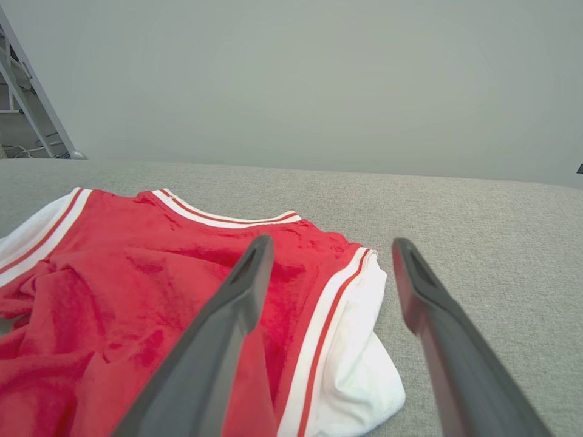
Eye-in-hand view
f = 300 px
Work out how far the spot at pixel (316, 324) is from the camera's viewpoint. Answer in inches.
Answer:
Approximately 7.3 inches
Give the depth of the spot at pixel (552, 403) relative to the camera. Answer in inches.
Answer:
Approximately 6.1 inches
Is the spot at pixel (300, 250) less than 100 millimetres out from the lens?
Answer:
Nope
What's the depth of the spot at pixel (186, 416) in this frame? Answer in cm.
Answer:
Approximately 5.5 centimetres
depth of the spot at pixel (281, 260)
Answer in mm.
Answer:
Approximately 223 millimetres
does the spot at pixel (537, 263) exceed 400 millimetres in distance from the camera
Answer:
Nope
